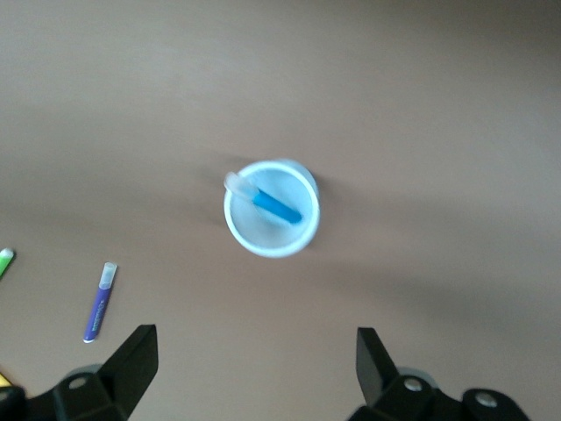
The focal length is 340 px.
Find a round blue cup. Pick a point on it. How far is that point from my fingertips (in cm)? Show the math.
Where the fingertips would meet: at (260, 335), depth ≈ 16.4 cm
Round blue cup: at (273, 238), depth ≈ 36.8 cm
Forward = object depth - fingertip depth = 36.8 - 16.4 = 20.4 cm
Right of the fingertips ≈ 0.0 cm
Down from the fingertips ≈ -3.1 cm
Total distance = sqrt(forward^2 + right^2 + down^2) = sqrt(20.4^2 + 0.0^2 + (-3.1)^2) = 20.6 cm
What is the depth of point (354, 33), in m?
0.360
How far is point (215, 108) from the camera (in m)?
0.397
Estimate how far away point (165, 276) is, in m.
0.454
